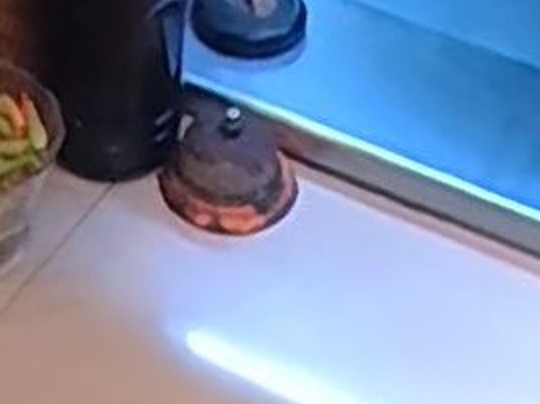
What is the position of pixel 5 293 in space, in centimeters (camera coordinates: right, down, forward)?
(-13.7, 4.7, 68.3)

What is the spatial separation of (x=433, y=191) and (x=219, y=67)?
0.467 feet

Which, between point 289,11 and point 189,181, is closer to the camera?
point 189,181

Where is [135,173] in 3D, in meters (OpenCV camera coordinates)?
(-0.076, -0.016, 0.751)

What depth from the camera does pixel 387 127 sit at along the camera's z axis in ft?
2.490

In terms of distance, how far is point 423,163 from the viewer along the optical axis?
29.37 inches

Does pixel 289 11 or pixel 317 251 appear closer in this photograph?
pixel 317 251

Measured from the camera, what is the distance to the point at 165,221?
2.380ft

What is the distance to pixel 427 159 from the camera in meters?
0.747

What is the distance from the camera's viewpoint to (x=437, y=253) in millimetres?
724

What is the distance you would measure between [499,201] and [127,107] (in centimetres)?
20.4

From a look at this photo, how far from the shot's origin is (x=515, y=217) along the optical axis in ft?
2.362

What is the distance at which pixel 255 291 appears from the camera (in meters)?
0.733

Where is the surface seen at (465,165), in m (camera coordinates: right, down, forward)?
(0.107, -0.021, 0.750)

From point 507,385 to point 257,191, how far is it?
171 millimetres

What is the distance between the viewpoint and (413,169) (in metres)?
0.717

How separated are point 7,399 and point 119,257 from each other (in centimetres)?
11.5

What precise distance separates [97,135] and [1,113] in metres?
0.068

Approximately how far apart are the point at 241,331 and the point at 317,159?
4.07 inches

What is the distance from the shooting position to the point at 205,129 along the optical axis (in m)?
0.730
